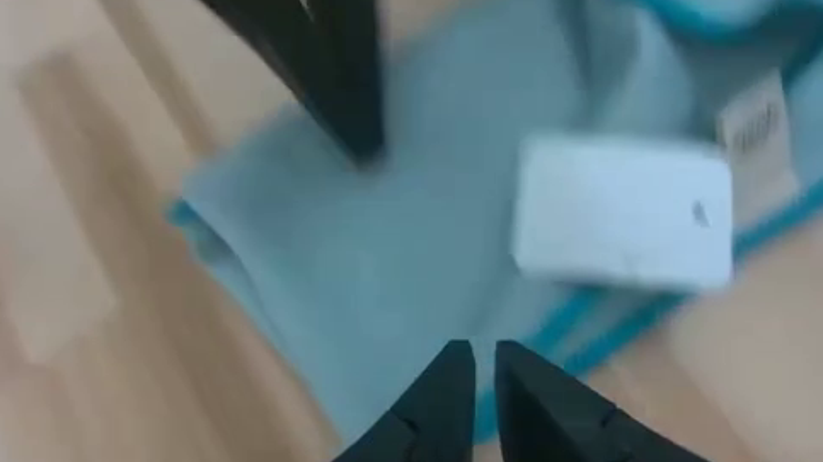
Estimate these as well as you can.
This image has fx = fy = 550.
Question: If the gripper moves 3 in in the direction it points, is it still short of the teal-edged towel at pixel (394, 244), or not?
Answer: No.

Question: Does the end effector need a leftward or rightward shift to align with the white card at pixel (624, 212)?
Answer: right

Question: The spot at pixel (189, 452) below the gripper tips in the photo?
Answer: Yes.

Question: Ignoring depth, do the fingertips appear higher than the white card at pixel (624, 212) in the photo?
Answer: No.

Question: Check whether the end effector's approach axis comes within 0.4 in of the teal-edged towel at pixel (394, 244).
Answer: No.

